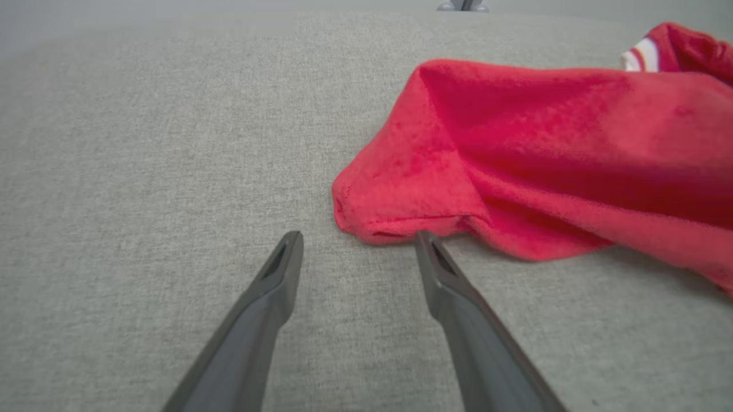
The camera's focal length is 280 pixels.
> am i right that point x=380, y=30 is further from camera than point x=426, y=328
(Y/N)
Y
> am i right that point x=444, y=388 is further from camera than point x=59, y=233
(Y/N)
N
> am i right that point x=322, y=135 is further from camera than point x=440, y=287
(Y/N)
Y
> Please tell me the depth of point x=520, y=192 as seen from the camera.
Its depth is about 115 millimetres.
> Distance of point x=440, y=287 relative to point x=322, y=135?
Roughly 103 millimetres in a straight line.
